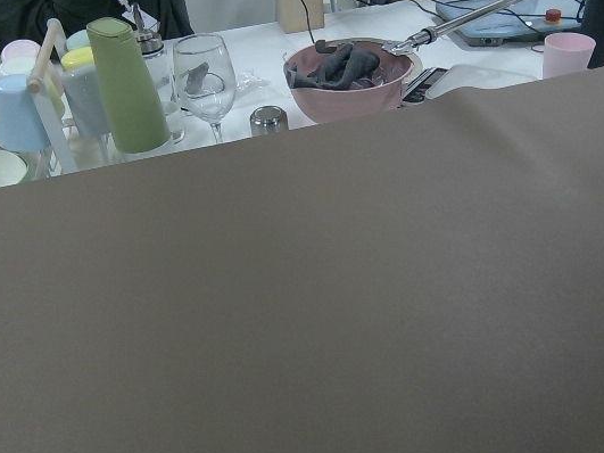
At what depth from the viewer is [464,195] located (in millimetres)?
519

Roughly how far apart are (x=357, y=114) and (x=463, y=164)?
0.229m

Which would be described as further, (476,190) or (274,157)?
(274,157)

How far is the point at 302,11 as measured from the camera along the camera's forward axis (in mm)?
1151

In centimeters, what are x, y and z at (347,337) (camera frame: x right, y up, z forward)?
(3.5, -8.4, 40.2)

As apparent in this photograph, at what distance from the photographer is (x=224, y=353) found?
401mm

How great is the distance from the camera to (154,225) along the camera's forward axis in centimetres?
52.5

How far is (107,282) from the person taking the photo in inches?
18.47

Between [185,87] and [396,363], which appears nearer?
[396,363]

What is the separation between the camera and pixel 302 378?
379mm

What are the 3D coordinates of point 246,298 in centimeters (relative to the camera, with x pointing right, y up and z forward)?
(-4.6, -6.0, 44.1)

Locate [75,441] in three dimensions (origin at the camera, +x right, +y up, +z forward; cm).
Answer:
(-15.0, -14.3, 35.8)

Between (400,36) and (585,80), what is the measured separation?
51.7 centimetres

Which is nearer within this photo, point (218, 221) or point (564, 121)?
point (218, 221)

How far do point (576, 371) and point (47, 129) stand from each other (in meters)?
0.655

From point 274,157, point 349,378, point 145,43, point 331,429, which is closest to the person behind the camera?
point 331,429

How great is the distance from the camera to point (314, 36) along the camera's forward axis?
1.155m

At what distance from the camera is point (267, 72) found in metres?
1.025

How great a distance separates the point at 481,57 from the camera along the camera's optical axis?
1000 mm

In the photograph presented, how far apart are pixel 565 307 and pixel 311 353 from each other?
20.0cm

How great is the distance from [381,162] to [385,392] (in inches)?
11.07

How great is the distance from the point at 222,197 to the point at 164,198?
0.062 metres

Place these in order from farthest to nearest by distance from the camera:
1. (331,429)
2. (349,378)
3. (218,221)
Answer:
(218,221)
(349,378)
(331,429)
